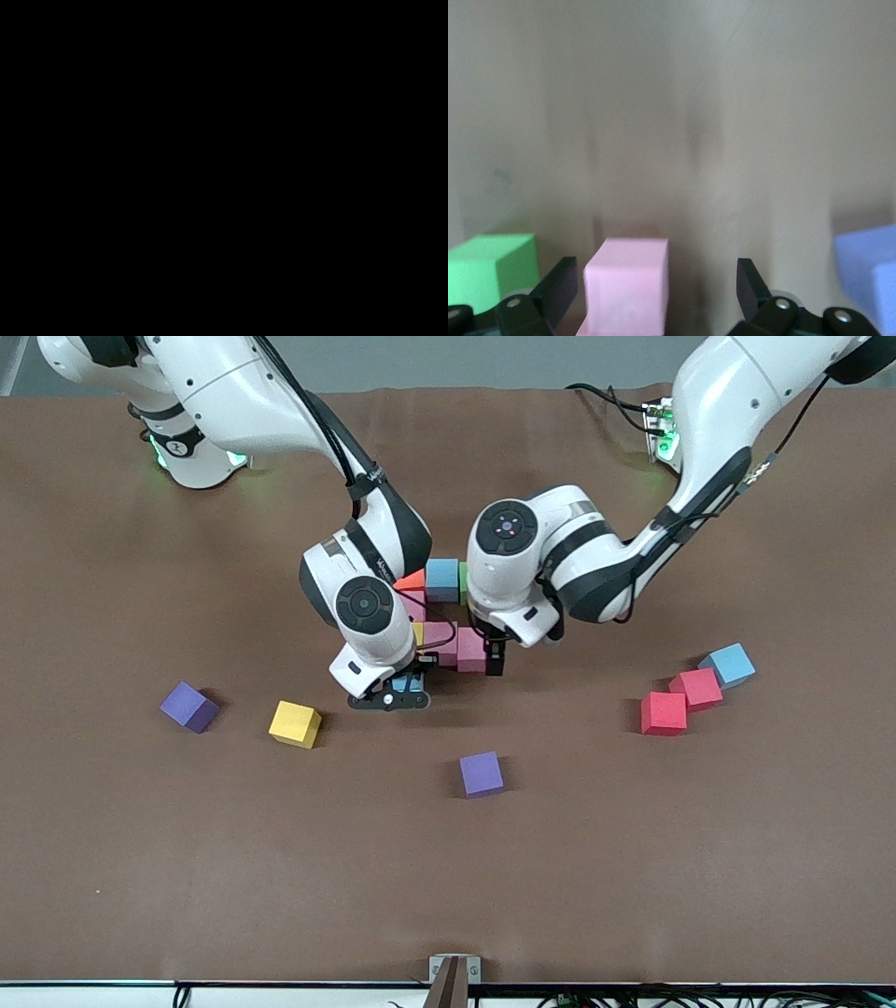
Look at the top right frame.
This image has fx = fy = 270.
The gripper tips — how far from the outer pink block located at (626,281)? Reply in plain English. Measured at the fingertips, my distance to the outer pink block located at (626,281) is 0.065 m.
